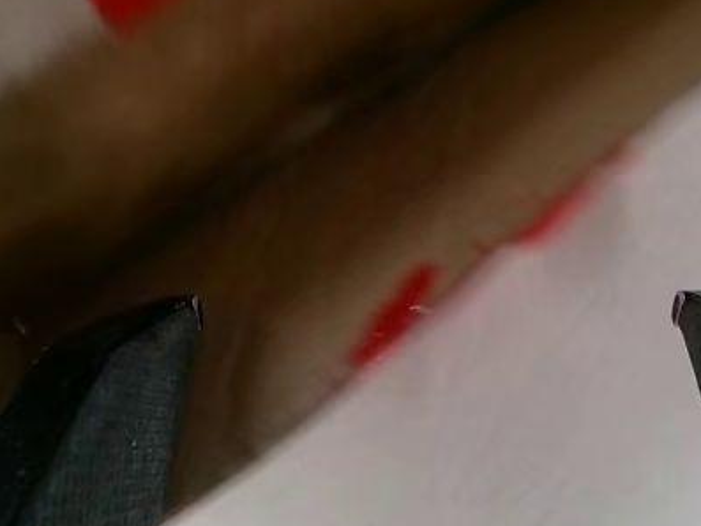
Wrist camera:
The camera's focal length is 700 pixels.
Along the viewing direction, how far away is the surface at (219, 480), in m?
Approximately 0.089m
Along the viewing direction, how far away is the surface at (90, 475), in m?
Approximately 0.071m
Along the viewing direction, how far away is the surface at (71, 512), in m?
Approximately 0.067m
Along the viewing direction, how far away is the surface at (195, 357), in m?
Approximately 0.099m
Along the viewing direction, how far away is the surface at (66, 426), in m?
Approximately 0.066m
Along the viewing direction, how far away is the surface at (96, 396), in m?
Approximately 0.072m
